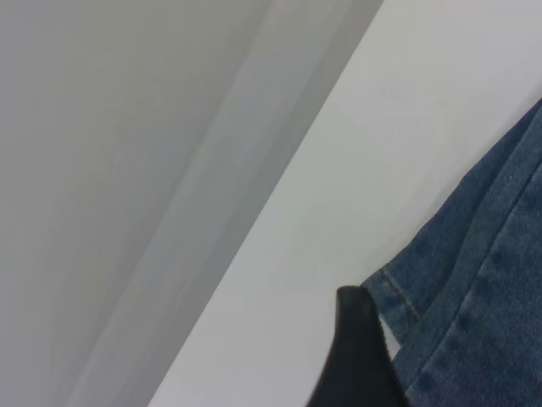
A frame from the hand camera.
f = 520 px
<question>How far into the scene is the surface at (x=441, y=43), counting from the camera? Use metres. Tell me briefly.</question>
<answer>From the viewpoint of this photo, the surface at (x=441, y=43) is 0.305 metres away.</answer>
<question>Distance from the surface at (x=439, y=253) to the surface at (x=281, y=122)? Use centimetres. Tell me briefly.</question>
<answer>Measured point to point, the surface at (x=281, y=122) and the surface at (x=439, y=253) are 15.7 centimetres apart.</answer>
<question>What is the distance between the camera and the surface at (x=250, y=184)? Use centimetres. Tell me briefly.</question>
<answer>The z-distance from the camera to the surface at (x=250, y=184) is 37.6 centimetres.</answer>
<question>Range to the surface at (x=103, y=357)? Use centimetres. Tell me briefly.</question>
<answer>Along the camera's viewing axis, the surface at (x=103, y=357) is 41.5 centimetres out.</answer>
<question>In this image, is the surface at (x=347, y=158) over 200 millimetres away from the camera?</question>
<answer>yes</answer>
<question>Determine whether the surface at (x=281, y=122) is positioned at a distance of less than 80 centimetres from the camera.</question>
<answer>yes</answer>
